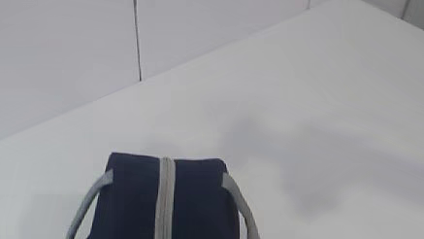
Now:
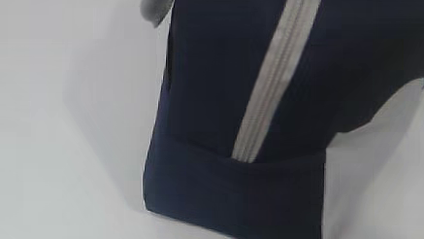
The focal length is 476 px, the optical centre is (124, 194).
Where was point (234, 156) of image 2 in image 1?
out of view
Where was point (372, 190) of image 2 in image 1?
out of view
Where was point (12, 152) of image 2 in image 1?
out of view
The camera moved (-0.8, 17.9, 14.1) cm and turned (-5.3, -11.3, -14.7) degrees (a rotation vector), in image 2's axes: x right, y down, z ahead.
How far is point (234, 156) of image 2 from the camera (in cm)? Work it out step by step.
Same point in image 1: out of view, so can't triangulate
Estimated depth: about 29.9 cm
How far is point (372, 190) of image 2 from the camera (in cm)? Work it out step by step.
Same point in image 1: out of view, so can't triangulate
Estimated depth: about 38.4 cm
